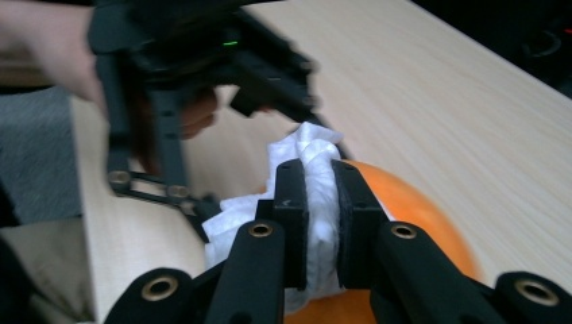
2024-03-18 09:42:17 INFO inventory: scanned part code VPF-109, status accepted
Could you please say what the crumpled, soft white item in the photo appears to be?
A wipe or cloth

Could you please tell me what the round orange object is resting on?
A light wooden table

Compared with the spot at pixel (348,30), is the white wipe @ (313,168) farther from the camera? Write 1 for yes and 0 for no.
0

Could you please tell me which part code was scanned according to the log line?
VPF-109

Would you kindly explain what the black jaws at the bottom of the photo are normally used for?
They are used for gripping and holding objects.

